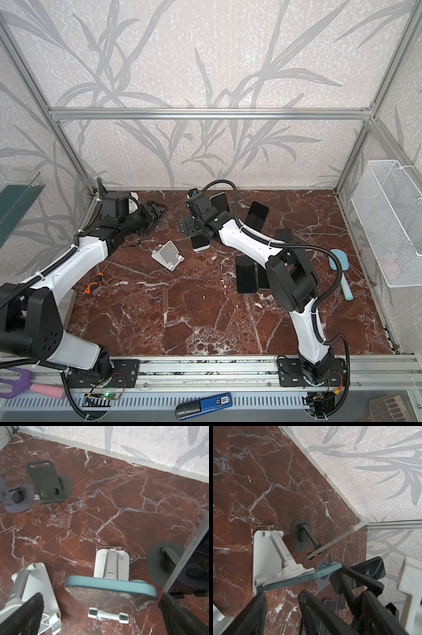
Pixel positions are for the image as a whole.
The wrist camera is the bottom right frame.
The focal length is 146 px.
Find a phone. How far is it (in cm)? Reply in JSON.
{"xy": [298, 579], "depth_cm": 19.3}
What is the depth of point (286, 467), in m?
0.355
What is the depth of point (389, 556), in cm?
78.2
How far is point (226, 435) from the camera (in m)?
0.247
